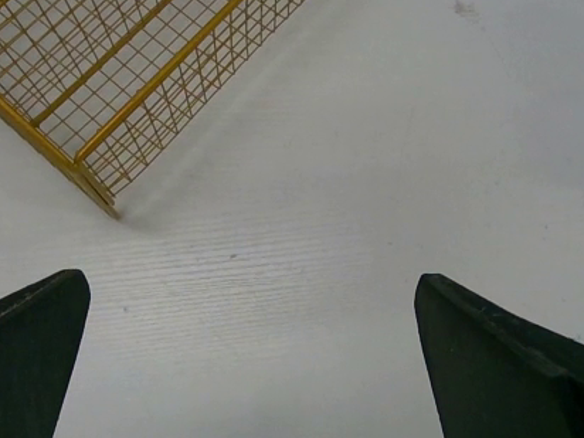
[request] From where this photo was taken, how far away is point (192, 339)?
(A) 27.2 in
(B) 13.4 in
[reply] B
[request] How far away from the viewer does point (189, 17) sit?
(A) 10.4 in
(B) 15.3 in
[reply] B
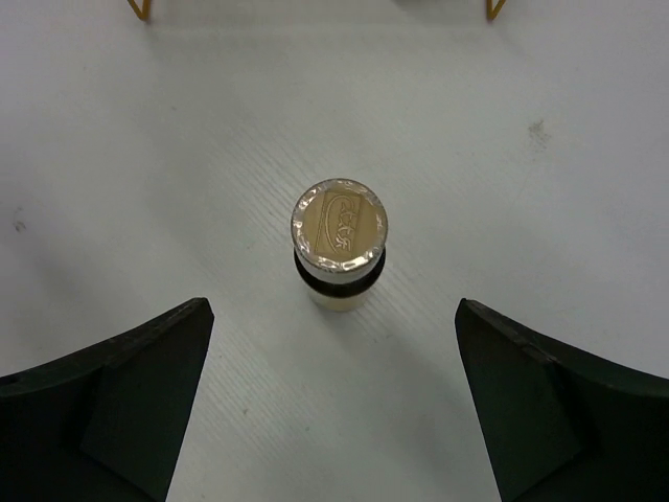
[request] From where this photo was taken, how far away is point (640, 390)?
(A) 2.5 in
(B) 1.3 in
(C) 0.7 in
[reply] A
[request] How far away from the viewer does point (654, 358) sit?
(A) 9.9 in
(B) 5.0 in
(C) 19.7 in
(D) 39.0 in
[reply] A
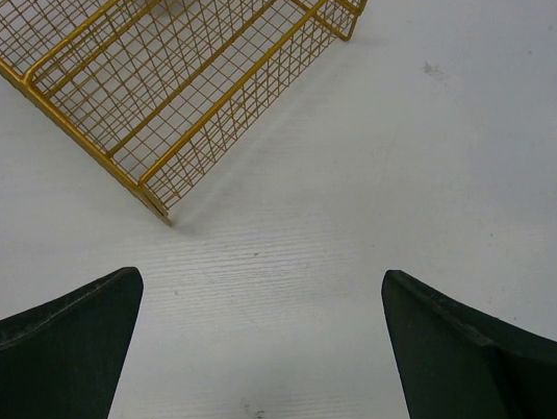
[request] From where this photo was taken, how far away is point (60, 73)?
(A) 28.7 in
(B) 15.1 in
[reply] B
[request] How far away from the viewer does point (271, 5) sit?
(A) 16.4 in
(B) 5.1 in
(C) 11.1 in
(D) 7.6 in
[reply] A
